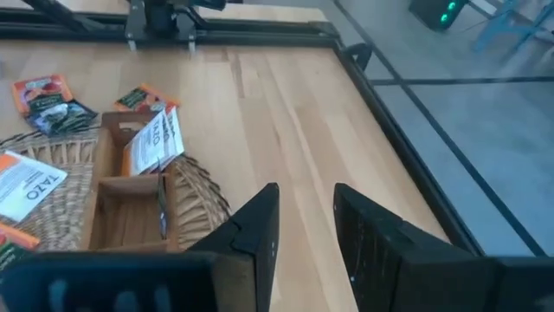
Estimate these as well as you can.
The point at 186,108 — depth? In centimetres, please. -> 44.2 centimetres
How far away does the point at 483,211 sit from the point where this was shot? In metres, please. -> 1.523 metres
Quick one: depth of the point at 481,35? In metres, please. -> 2.866 metres
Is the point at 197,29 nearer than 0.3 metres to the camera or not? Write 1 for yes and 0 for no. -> 0
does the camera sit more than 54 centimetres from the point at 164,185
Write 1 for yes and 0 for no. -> 0
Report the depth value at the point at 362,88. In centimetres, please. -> 54.0 centimetres
